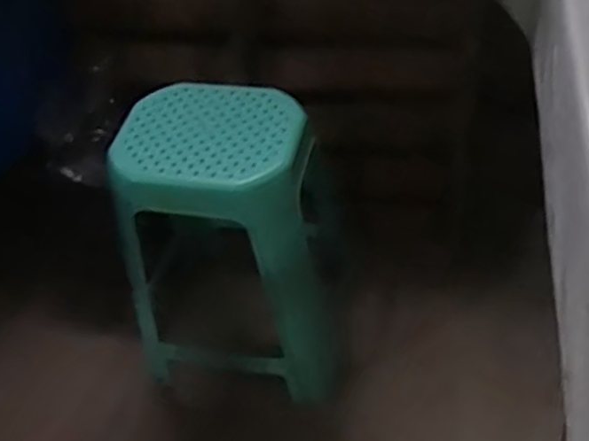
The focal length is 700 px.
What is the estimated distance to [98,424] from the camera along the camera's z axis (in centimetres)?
145.4

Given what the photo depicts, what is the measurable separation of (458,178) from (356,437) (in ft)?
1.919

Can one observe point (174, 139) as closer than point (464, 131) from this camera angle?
Yes

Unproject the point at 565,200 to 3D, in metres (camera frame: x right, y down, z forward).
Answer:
(0.338, -0.025, 0.868)

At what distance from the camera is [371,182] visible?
4.906ft

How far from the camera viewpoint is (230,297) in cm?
163.1

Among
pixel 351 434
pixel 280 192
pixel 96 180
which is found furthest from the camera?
pixel 96 180

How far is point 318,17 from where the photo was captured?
1.471 m

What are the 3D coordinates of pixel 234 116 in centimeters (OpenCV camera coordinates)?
(-10.2, -17.8, 120.3)

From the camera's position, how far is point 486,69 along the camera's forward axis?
142.7 centimetres

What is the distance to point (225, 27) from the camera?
59.12 inches

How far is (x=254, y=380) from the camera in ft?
4.760

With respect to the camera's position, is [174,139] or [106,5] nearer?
[174,139]

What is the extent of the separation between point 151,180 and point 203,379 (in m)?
0.517

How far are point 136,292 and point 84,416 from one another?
0.323 meters

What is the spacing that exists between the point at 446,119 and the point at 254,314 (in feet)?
2.059

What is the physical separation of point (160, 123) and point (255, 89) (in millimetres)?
179

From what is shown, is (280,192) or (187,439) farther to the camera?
(187,439)

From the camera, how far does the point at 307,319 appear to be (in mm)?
1496

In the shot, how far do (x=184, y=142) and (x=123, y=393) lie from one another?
2.000 feet

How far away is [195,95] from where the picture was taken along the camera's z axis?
124.8 centimetres

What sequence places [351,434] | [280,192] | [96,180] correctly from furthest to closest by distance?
[96,180] > [351,434] > [280,192]

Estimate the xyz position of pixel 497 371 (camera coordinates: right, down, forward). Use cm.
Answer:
(40.3, 30.1, 139.0)
